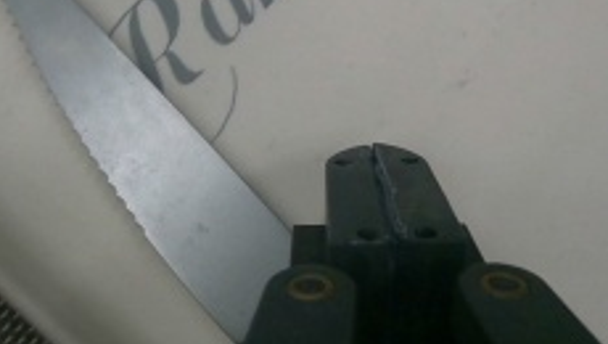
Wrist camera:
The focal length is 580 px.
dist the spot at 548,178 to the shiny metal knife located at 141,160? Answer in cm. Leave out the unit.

8.2

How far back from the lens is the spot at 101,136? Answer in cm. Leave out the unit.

11.4

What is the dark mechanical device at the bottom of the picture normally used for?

Grasping and holding objects

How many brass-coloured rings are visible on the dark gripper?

There are two brass-coloured rings visible on the gripper.

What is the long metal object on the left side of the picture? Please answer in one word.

Knife

